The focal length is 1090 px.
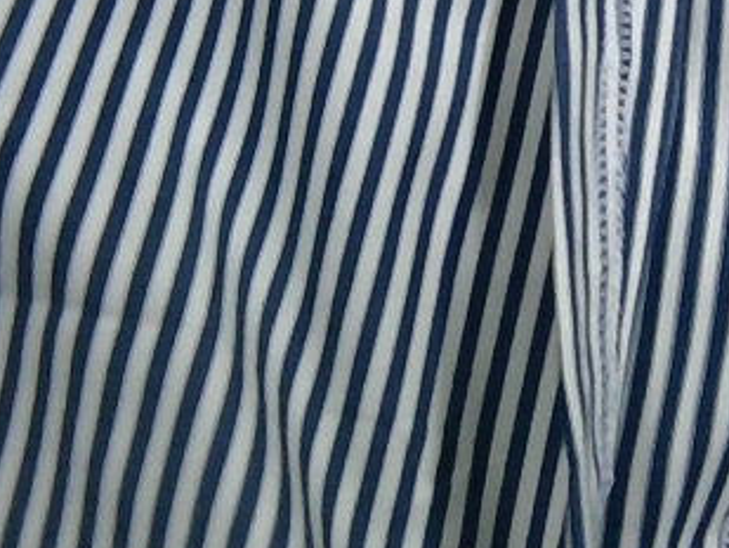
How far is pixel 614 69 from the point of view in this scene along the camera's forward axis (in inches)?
7.67

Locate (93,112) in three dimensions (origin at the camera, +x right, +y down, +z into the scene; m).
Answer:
(-0.046, -0.028, 0.194)

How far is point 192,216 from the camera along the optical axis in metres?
0.193

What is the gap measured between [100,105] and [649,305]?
0.334ft

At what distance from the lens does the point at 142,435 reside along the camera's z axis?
0.186 metres

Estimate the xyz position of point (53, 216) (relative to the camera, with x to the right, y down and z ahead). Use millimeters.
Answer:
(-51, -10, 188)

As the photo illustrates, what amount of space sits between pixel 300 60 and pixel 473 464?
0.078 metres

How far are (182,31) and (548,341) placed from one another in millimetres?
86

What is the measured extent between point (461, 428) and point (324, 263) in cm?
3.7

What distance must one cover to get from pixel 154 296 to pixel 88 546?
0.136 feet

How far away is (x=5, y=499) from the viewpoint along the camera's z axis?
7.33 inches

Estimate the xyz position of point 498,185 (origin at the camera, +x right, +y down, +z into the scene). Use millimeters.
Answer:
(24, -16, 196)

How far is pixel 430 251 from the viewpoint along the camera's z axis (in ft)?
0.637

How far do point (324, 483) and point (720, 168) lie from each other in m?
0.090

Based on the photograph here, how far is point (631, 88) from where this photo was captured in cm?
19.4

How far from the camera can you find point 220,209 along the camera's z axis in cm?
19.5

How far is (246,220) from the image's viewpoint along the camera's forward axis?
0.642ft

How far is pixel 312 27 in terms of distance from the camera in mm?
197
